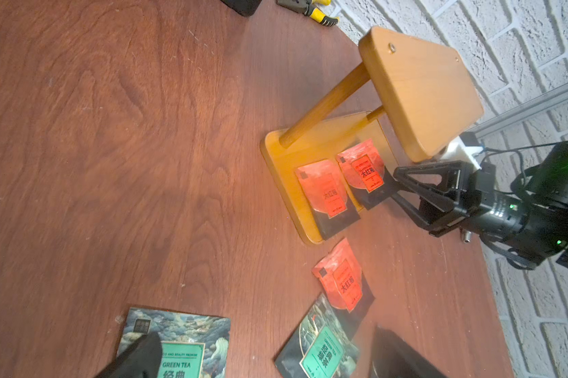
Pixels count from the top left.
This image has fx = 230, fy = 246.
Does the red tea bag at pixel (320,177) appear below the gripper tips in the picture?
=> no
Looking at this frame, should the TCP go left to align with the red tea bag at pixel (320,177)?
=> no
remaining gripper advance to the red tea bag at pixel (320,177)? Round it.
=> 0.22 m
